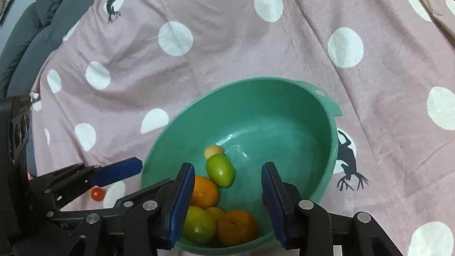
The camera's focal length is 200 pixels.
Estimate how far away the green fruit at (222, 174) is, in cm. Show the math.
Real size ≈ 4.3 cm
Opposite edges: (211, 155), (229, 185)
Size in the image = √((229 − 211)² + (185 − 155)²) = 35 px
Distance from the camera = focal length × real size ÷ size in the image = 200 × 4.3 ÷ 35 = 24.6 cm
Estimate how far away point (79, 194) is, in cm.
13.1
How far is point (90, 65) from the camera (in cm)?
36.4
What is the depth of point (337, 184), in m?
0.184
